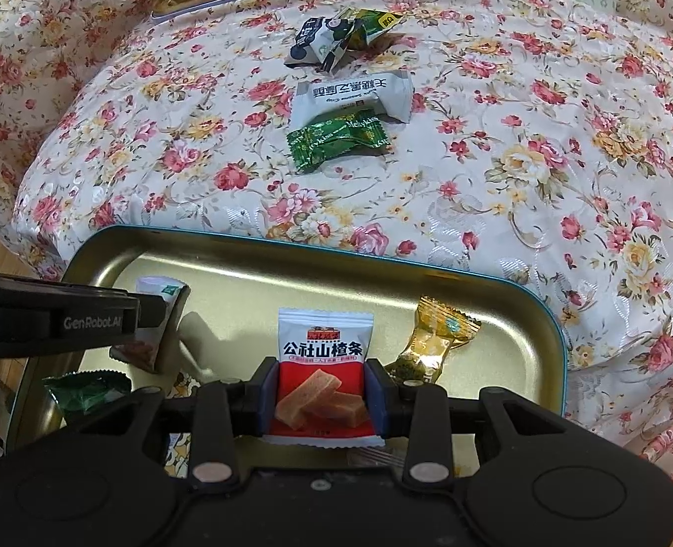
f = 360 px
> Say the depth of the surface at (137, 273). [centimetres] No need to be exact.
About 24 centimetres
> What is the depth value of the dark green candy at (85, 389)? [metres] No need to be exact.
About 0.17 metres
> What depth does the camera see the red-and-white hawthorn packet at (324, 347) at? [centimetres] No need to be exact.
About 15 centimetres
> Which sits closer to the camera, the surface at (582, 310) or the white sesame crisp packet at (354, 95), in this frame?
The surface at (582, 310)
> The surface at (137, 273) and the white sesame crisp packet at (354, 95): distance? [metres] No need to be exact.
About 0.19 metres
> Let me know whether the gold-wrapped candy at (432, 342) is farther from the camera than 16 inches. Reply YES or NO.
NO
